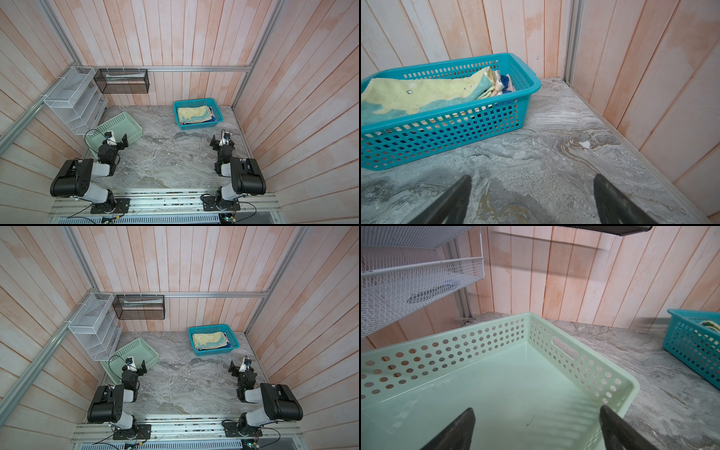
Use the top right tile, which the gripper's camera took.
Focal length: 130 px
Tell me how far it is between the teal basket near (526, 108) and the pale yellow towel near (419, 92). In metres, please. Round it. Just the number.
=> 0.25
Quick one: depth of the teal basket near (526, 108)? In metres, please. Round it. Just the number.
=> 0.25
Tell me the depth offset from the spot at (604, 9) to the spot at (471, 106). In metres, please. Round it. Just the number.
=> -0.14
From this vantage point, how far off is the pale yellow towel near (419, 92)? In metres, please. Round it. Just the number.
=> 0.28
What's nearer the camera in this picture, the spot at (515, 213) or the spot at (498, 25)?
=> spot at (515, 213)
